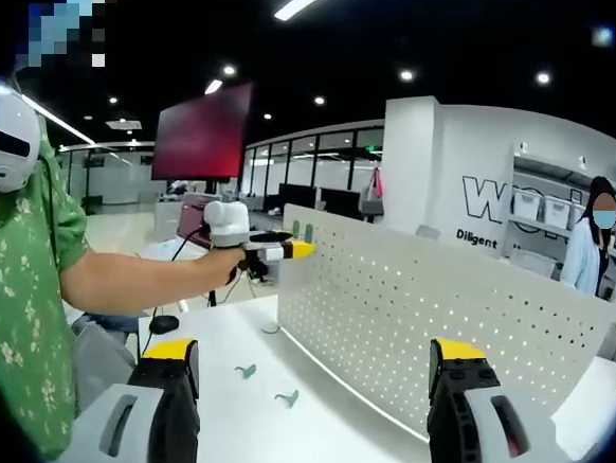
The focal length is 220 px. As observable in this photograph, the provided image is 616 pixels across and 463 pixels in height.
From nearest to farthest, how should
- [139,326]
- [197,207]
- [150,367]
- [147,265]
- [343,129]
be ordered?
[150,367]
[147,265]
[139,326]
[197,207]
[343,129]

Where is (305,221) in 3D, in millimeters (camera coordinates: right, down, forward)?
(-6, -22, 514)

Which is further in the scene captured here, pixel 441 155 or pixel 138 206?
pixel 138 206

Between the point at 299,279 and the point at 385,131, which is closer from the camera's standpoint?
the point at 299,279

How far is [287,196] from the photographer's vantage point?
10.446ft

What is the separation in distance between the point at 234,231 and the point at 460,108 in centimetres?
302.0

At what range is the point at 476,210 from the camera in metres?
2.00

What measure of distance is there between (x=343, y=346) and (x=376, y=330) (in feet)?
0.35

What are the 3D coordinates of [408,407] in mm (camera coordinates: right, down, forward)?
(185, 327, 290)

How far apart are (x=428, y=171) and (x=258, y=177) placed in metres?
4.77

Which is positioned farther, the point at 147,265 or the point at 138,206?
the point at 138,206

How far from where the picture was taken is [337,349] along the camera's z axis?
44.2 centimetres

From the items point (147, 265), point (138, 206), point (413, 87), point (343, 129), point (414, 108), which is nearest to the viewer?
point (147, 265)

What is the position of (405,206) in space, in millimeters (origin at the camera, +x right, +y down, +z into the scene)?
(1163, -310, 2480)

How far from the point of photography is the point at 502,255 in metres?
1.75

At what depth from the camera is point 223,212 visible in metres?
0.34

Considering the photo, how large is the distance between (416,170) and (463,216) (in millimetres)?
781

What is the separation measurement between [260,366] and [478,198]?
2.63 meters

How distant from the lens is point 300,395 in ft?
1.27

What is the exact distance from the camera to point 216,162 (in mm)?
701

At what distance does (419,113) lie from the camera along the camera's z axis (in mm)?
2216

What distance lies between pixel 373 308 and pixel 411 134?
8.658 ft

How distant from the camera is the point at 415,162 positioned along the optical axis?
7.689 ft
